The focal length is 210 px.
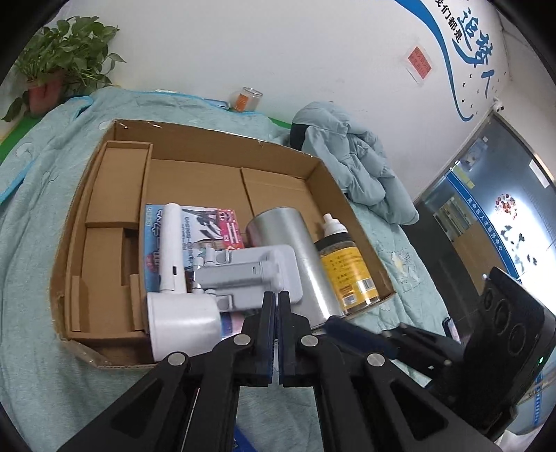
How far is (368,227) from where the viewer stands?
0.633 metres

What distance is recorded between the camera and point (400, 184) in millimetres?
644

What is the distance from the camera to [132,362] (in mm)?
169

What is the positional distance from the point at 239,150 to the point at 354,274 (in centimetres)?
34.7

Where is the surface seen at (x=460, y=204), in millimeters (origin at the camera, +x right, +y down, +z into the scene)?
(2316, -456, 1956)

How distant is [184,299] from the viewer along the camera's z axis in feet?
0.543

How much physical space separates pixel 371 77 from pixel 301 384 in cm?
136.8

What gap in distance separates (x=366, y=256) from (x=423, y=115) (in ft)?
5.361

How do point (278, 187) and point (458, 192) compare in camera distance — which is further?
point (458, 192)

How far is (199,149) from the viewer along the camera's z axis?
401 mm

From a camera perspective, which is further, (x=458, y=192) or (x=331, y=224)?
(x=458, y=192)

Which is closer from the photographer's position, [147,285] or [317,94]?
[147,285]

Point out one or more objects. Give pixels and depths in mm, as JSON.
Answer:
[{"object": "jacket", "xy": [358, 156], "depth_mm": 636}, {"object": "cardboard box", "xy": [195, 143], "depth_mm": 385}, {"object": "grey metal cylinder", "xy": [278, 226], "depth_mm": 287}, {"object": "yellow-labelled jar", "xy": [348, 271], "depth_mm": 299}, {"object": "can", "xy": [247, 99], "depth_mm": 735}, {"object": "white bottle", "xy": [334, 226], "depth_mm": 440}]

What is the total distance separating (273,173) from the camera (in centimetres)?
52.3

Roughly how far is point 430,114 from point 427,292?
5.119ft

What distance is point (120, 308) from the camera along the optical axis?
0.174m

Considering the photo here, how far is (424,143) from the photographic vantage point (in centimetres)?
151.0

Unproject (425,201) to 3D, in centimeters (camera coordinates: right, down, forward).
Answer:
(202.4, -53.1, 240.6)
